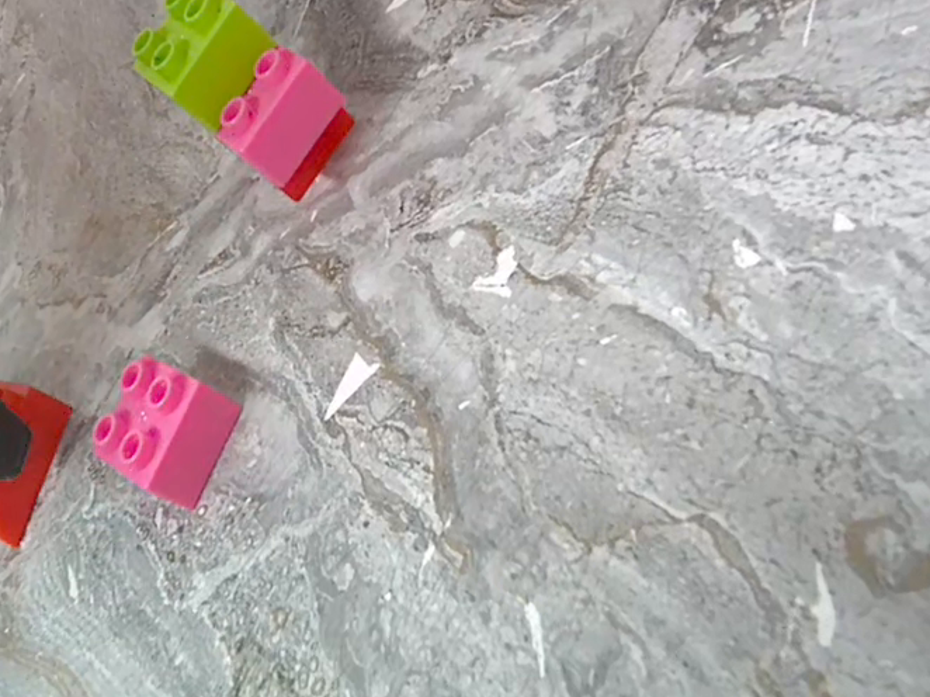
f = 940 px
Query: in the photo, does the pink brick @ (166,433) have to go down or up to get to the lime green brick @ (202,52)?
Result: up
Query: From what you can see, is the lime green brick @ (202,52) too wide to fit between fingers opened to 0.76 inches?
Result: yep
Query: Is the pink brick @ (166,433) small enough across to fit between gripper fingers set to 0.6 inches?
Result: nope
